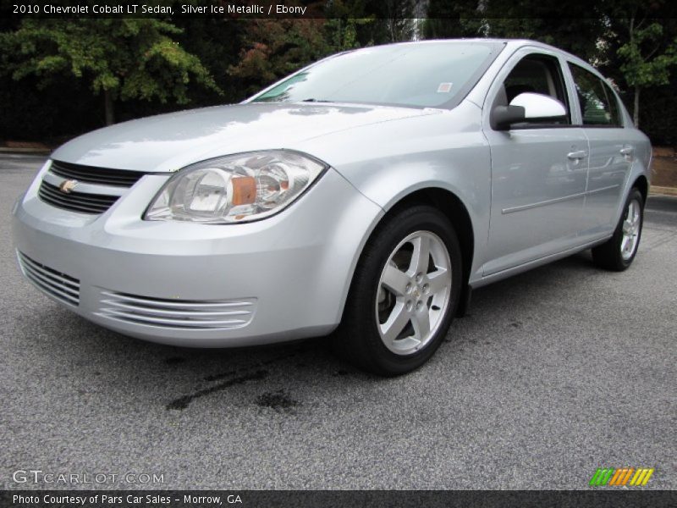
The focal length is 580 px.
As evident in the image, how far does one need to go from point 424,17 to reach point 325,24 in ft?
11.6

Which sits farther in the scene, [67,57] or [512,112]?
[67,57]

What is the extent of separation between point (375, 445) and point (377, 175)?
1001mm

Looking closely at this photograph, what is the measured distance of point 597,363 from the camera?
2768mm

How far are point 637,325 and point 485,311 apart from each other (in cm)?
85

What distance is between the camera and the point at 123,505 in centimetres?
167

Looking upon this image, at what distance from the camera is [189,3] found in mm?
18094

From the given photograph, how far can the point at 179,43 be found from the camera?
1972 centimetres

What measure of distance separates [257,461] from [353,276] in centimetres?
76

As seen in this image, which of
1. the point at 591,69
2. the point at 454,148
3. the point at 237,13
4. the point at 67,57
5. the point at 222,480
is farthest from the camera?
the point at 237,13

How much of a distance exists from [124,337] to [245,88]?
21.2 m

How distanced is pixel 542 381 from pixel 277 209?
4.64ft

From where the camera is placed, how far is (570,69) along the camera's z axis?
3.79 meters

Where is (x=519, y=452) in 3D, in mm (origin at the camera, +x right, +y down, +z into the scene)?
(618, 679, 1995)

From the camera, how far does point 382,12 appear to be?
2086 cm

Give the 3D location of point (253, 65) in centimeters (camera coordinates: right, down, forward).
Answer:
(-290, -641, 1986)

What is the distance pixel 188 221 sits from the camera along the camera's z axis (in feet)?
6.59

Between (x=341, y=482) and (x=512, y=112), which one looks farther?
(x=512, y=112)

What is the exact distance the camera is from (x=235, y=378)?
244 cm

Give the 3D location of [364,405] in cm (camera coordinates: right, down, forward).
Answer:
(10, 59, 228)

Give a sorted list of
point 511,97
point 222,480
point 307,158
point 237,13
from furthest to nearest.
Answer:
point 237,13 > point 511,97 > point 307,158 > point 222,480

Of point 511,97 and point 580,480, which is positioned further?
point 511,97

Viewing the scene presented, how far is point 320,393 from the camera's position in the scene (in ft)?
7.76
